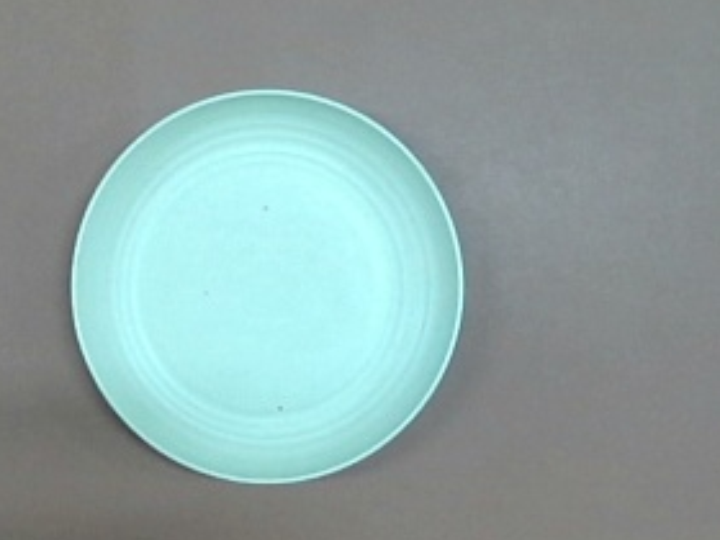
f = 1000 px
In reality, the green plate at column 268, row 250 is 0.223 m wide.
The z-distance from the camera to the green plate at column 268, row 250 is 0.585 m.
